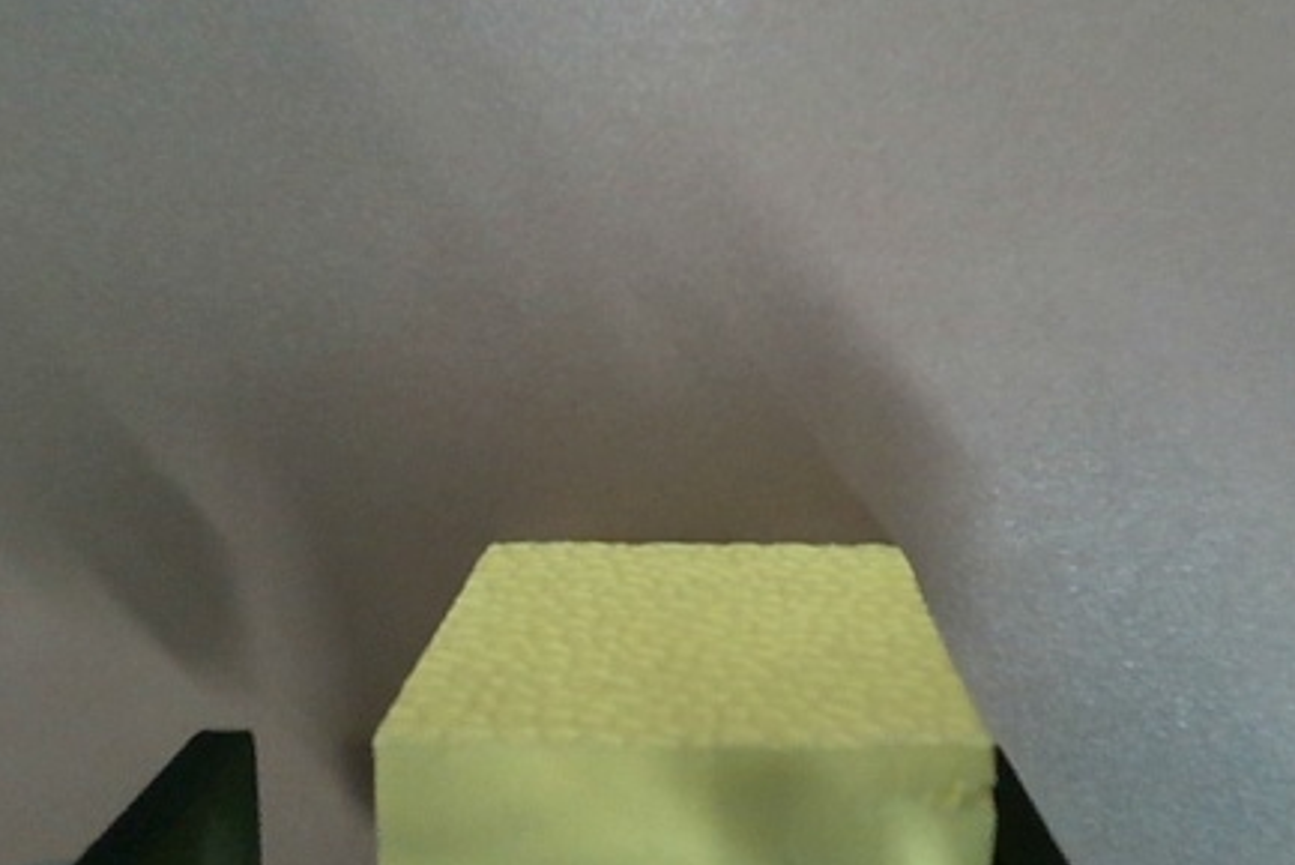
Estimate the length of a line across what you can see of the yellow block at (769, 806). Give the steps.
Real span ≈ 5.9 cm
Opposite edges: (378, 806), (988, 806)
Apparent span = 988 - 378 = 610 px
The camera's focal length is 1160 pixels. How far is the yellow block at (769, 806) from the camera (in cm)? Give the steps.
Distance from the camera = focal length × real span / apparent span = 1160 × 5.9 / 610 = 11.2 cm
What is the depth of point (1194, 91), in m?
0.154
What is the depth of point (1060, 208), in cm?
15.7
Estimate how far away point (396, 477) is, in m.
0.168
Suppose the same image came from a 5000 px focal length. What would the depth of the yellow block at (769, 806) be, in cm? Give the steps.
Distance from the camera = focal length × real span / apparent span = 5000 × 5.9 / 610 = 48.4 cm
